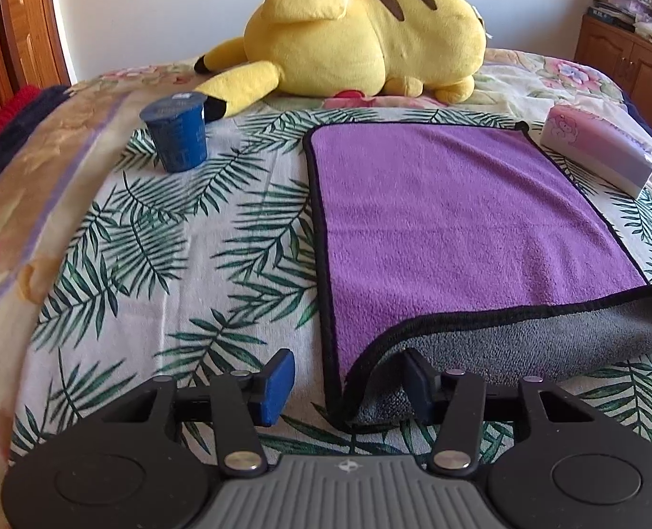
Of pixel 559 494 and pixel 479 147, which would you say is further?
pixel 479 147

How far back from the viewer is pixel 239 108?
1.342 feet

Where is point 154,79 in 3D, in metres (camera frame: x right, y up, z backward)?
(-0.343, 0.365, -0.571)

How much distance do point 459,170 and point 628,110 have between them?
774mm

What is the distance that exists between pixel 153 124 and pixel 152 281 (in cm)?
15.0

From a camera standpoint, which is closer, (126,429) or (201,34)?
(126,429)

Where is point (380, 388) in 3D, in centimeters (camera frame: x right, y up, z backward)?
(2.3, -5.3, -14.5)

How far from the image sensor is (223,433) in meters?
0.068

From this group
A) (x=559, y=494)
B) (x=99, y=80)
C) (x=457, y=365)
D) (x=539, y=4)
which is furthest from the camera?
(x=539, y=4)

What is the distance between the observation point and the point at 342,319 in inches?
7.70

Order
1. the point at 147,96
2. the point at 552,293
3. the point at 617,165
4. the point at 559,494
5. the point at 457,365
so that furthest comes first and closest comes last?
the point at 147,96, the point at 617,165, the point at 552,293, the point at 457,365, the point at 559,494

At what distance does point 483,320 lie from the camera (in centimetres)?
16.6

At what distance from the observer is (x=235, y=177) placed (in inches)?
12.19

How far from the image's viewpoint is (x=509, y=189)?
0.289 meters

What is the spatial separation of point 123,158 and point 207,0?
124.8 cm

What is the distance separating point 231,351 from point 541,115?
23.85 inches

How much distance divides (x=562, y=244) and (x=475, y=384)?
22.2cm

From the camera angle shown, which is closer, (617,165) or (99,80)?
(617,165)

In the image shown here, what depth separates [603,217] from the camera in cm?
26.7

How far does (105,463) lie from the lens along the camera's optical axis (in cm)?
5.2

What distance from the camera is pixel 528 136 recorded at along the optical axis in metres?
0.373

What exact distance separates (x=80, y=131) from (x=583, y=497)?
600 millimetres

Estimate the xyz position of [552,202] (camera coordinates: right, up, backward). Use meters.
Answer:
(0.205, 0.058, -0.271)
